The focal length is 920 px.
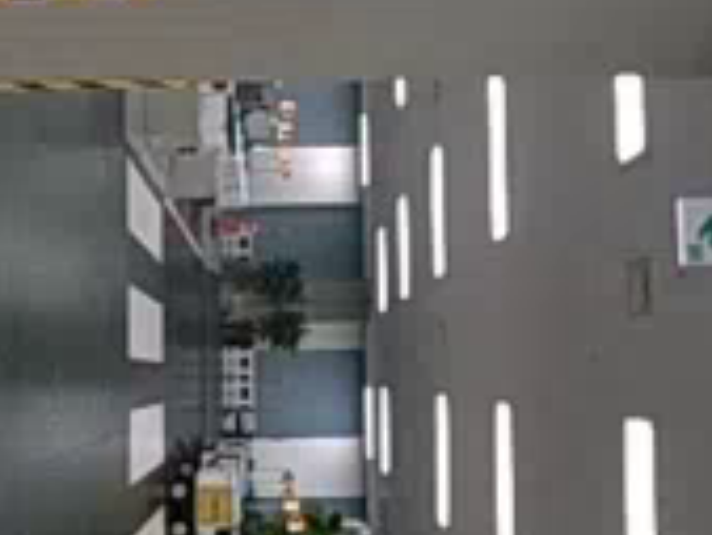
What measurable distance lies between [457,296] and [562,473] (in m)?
3.283

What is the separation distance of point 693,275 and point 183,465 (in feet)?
22.465

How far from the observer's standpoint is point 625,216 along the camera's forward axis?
14.459ft

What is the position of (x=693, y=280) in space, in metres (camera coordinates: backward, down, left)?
(-3.735, 0.058, -1.306)

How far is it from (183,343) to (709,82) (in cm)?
714.5

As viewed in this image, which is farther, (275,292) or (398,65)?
(275,292)

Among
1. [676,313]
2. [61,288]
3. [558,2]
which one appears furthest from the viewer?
[61,288]

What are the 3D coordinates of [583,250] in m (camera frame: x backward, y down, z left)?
(-5.037, -0.079, -1.192)

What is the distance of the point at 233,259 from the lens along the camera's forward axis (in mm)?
11631

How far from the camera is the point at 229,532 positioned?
345.70 inches

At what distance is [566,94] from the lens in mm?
5335

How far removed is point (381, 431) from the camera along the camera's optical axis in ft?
34.799

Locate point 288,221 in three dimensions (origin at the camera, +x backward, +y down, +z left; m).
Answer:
(-11.638, -0.570, 0.882)

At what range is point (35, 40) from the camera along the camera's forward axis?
246.8 centimetres

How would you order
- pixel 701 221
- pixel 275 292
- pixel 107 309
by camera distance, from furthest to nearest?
pixel 275 292 > pixel 107 309 > pixel 701 221

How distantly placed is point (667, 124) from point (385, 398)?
22.657 ft

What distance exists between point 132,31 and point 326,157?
933.2 centimetres

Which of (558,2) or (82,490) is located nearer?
(558,2)

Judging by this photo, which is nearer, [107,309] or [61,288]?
[61,288]

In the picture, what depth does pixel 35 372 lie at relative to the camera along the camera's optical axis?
406.0 cm

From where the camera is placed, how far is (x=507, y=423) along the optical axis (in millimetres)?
6496

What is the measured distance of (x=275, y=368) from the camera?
11.449 meters

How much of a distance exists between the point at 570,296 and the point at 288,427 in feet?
21.741
